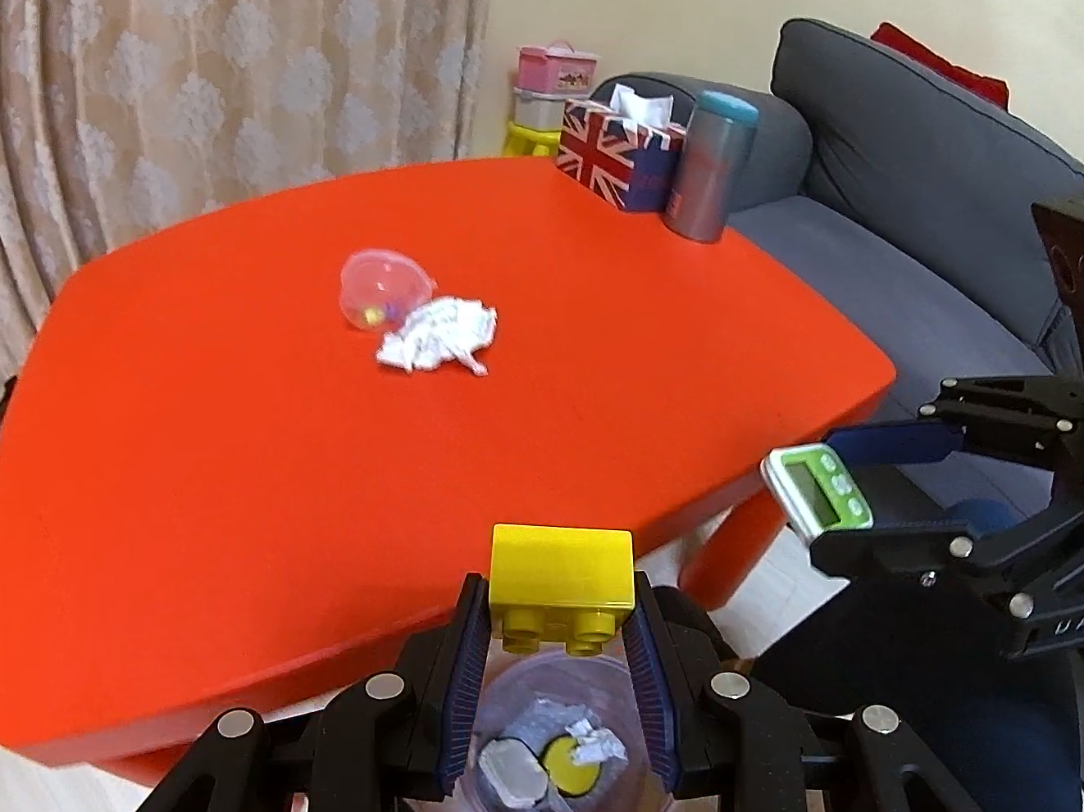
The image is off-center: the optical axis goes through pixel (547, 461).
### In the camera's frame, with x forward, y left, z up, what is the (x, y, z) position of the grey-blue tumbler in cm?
37.9, -15.5, 31.5

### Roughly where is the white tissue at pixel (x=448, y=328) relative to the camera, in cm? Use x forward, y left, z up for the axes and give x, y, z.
28.7, 6.4, 8.3

